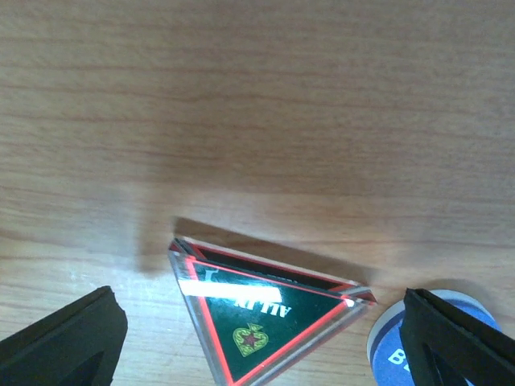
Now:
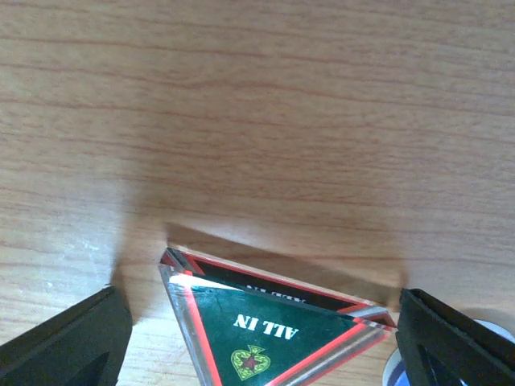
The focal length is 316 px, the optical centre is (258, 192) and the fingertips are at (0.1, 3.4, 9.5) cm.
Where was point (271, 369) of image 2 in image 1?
[269, 345]
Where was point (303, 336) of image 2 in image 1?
[296, 314]
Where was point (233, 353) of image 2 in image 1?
[235, 331]
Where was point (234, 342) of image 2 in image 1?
[235, 320]
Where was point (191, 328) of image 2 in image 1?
[197, 309]
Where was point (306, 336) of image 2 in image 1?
[299, 313]
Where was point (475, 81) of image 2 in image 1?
[430, 85]
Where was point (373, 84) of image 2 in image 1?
[342, 91]
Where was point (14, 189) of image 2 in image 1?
[44, 192]
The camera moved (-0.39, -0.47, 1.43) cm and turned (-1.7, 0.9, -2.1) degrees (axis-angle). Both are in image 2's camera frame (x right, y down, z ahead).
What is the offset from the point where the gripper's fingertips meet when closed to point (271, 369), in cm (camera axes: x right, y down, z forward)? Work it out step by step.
Match in image 1: (269, 345)
Lens distortion: small
Corrected for the turn = (269, 345) rotated by (1.7, -0.9, 2.1) degrees = (259, 334)
Disparity in y = 334 - 369 = -35 px
Pixels from centre = 334 - 192 = 142 px
Depth = (focal length * move down - pixels from centre * move ahead) / disparity = (316 * (-0.47) - 142 * 1.43) / (-35) = (-148.52 - 203.06) / (-35) = -351.58 / (-35) = 10.0 cm
Right of the camera = (x - centre x) * depth / focal length = (271 - 258) * 10.0 / 316 = 0.4 cm
Down from the camera = (y - centre y) * depth / focal length = (369 - 192) * 10.0 / 316 = 5.6 cm
From the fingertips = (right, down, depth) - fingertips = (0.4, 5.6, 10.0) - (0.1, 3.4, 9.5) = (0.3, 2.2, 0.5) cm
Between the fingers? no
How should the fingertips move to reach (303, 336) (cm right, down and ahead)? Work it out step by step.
Match in image 1: (296, 314)
Lens distortion: small
Corrected for the turn = (296, 314) rotated by (1.7, -0.9, 2.1) degrees = (286, 304)
Disparity in y = 304 - 336 = -32 px
Pixels from centre = 304 - 192 = 112 px
Depth = (focal length * move down - pixels from centre * move ahead) / disparity = (316 * (-0.47) - 112 * 1.43) / (-32) = (-148.52 - 160.16) / (-32) = -308.68 / (-32) = 9.6 cm
Right of the camera = (x - centre x) * depth / focal length = (303 - 258) * 9.6 / 316 = 1.4 cm
Down from the camera = (y - centre y) * depth / focal length = (336 - 192) * 9.6 / 316 = 4.4 cm
From the fingertips = (right, down, depth) - fingertips = (1.4, 4.4, 9.6) - (0.1, 3.4, 9.5) = (1.3, 1.0, 0.1) cm
Between the fingers? maybe
